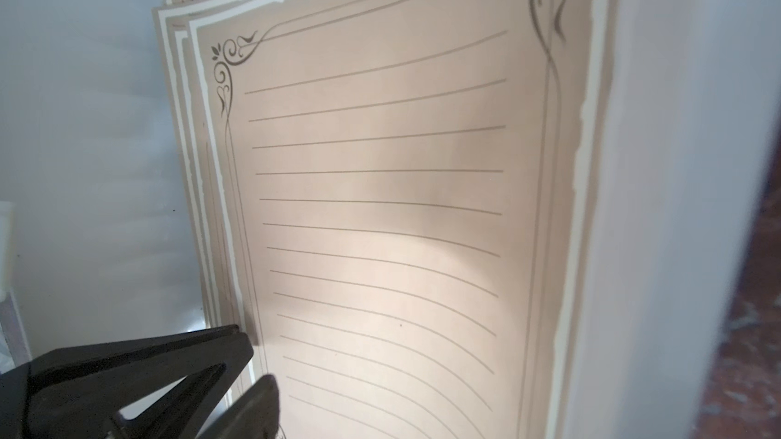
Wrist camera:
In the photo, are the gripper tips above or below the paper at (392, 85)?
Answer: The gripper tips appear below the paper at (392, 85) in the photo.
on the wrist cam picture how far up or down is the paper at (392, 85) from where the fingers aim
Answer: Around 3.0 inches up, I think.
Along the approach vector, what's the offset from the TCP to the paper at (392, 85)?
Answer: Around 2.3 inches forward.
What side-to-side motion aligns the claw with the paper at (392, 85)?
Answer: 0.3 inches to the left, more or less.
